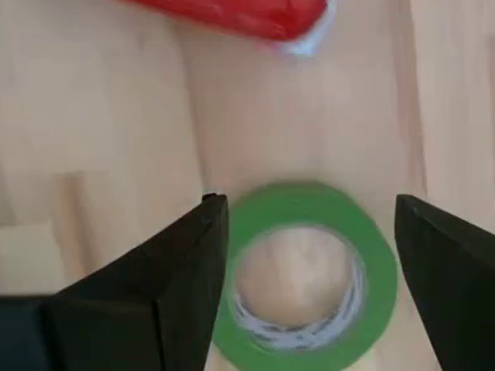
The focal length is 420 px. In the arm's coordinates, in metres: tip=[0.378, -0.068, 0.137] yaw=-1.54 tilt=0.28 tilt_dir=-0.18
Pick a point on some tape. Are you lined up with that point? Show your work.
Tape: at (317, 347)
Where the gripper would land: (281, 159)
Error right in the picture: about 0.019 m
Error up in the picture: about -0.106 m
Picture right, in the arm's axes = (cos(yaw), sin(yaw)) = (cos(-1.54), sin(-1.54)) = (0.031, -1.000)
Picture up, in the arm's axes = (-sin(yaw), cos(yaw)) = (1.000, 0.031)
Move = error right * picture right + error up * picture up = 0.019 * (0.031, -1.000) + (-0.106) * (1.000, 0.031) = (-0.105, -0.022) m
New position = tip + move = (0.378, -0.068) + (-0.105, -0.022) = (0.273, -0.090) m
Distance to move = sqrt((-0.105)^2 + (-0.022)^2) = 0.107 m
Lined up (within 0.02 m)? 0.107 >= 0.02, so no
